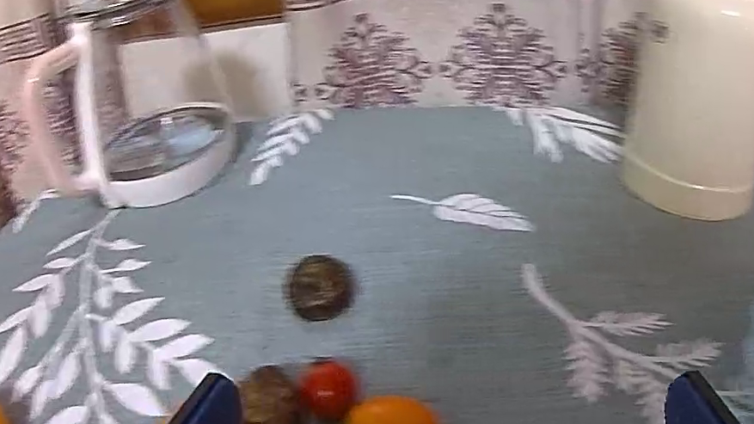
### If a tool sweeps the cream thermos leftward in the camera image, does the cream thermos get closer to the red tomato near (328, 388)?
yes

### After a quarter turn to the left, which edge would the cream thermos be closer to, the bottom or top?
top

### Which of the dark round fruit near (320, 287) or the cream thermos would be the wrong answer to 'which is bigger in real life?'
the dark round fruit

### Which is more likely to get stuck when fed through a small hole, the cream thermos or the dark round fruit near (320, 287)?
the cream thermos

